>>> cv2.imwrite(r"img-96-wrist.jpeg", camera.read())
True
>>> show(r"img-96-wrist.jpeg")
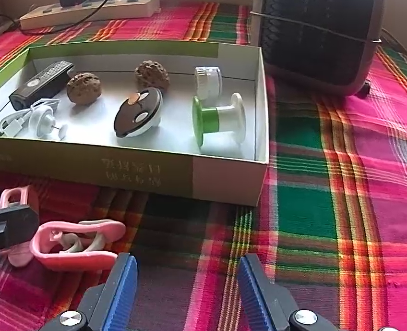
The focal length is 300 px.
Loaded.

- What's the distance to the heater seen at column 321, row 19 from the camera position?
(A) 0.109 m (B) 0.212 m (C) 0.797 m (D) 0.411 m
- (B)
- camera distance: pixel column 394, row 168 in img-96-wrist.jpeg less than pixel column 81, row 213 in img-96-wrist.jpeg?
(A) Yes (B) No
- (B)
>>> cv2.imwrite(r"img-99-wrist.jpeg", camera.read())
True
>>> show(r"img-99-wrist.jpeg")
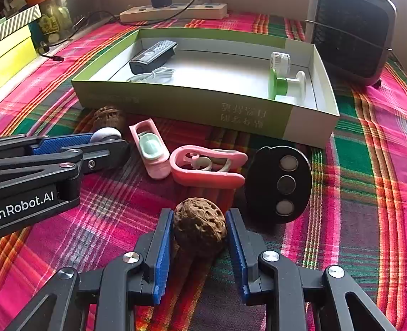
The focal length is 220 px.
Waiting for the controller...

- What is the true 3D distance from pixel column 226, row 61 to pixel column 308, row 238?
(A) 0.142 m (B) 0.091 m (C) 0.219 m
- (C)
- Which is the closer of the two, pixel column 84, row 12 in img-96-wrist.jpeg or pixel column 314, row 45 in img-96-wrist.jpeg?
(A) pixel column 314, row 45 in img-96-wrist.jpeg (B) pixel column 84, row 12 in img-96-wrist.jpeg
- (A)
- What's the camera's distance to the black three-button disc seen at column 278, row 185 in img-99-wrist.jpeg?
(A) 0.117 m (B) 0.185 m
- (A)
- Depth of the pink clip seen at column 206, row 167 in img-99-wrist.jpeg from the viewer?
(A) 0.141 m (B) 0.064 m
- (A)
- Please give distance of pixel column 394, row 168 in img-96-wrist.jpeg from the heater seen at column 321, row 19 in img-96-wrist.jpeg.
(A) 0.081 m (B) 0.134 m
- (B)
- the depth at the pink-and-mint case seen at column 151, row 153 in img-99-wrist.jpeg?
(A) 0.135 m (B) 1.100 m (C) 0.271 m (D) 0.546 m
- (A)
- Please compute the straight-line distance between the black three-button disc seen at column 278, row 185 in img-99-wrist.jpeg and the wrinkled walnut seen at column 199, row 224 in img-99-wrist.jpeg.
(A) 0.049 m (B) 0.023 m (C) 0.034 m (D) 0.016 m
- (A)
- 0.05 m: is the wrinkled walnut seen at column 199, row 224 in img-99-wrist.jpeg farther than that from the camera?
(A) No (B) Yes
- (B)
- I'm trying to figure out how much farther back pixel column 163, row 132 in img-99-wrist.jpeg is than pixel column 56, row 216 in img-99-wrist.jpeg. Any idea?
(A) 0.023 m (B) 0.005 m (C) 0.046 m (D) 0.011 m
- (C)
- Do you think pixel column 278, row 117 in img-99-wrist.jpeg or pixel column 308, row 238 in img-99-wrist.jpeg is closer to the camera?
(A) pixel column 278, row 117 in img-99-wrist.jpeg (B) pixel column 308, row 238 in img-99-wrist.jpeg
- (B)
